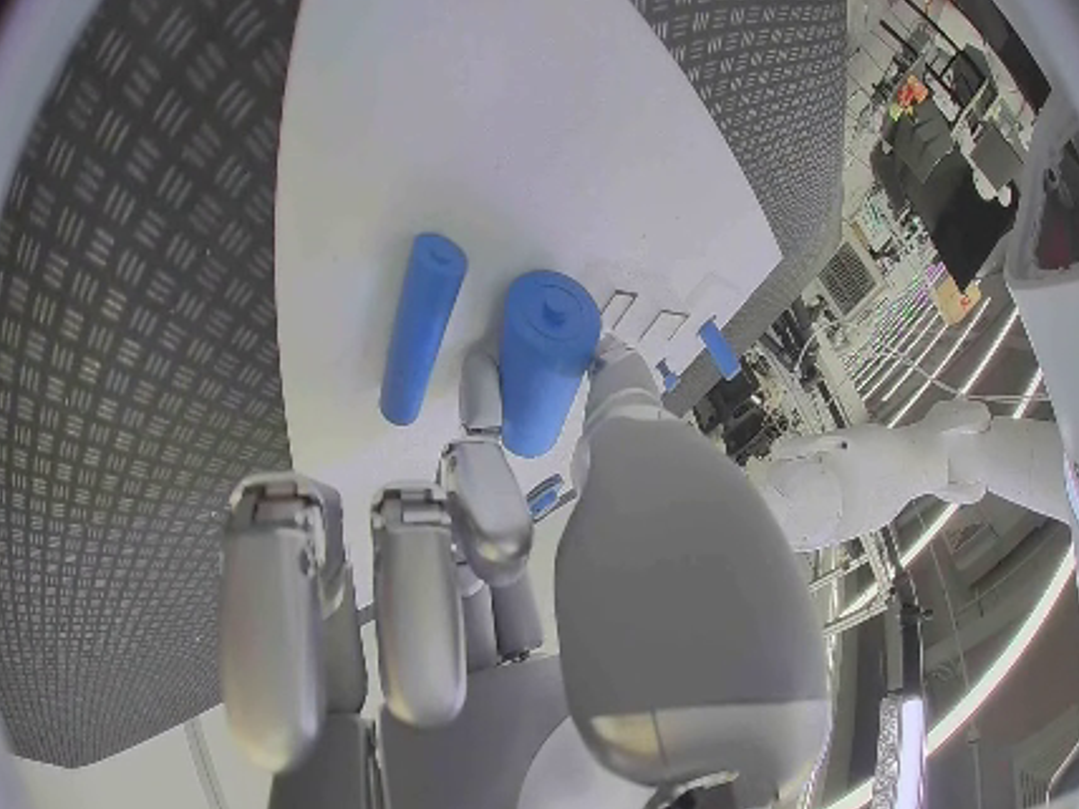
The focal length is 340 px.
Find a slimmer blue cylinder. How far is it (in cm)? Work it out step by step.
Location: (424, 328)
Edge pixels: (391, 423), (444, 239)
Size in pixels = √((444 − 391)² + (423 − 239)²) = 191 px
True size ≈ 5.3 cm
Distance = focal length × true size ÷ size in pixels = 340 × 5.3 ÷ 191 = 9.4 cm
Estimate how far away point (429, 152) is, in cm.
6.4
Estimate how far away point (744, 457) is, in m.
1.77
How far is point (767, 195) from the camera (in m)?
0.17
